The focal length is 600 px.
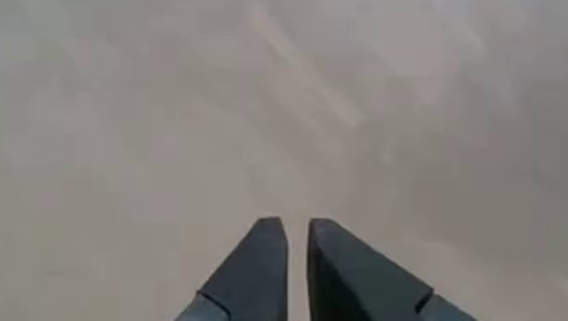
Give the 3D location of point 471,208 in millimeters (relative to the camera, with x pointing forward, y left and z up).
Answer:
(158, -49, -12)

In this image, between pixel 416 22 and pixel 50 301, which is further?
pixel 50 301

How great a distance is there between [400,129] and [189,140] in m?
0.065

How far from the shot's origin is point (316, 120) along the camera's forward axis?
0.170m

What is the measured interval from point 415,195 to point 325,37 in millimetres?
50

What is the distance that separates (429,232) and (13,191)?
14.8cm

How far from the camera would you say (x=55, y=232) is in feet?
0.686

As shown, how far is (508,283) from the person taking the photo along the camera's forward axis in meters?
0.157

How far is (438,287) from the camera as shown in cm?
16.4

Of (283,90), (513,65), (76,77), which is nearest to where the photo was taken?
(513,65)

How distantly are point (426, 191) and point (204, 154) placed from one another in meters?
0.067

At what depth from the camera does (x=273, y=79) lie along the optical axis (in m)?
0.173

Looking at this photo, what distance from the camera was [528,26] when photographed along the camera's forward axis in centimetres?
14.8

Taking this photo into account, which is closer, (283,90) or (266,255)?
(266,255)

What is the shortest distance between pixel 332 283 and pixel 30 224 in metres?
0.164

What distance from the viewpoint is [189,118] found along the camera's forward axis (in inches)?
7.26

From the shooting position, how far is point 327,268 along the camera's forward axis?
86 mm

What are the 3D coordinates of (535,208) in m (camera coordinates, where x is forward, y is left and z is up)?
(0.153, -0.063, -0.012)

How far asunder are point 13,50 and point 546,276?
0.185 meters

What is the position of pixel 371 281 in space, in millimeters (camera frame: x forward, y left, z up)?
(79, -11, -16)

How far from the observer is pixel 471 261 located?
16.0 cm

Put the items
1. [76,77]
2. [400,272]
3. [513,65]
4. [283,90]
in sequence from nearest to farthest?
[400,272] → [513,65] → [283,90] → [76,77]

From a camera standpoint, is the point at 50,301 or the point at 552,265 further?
the point at 50,301
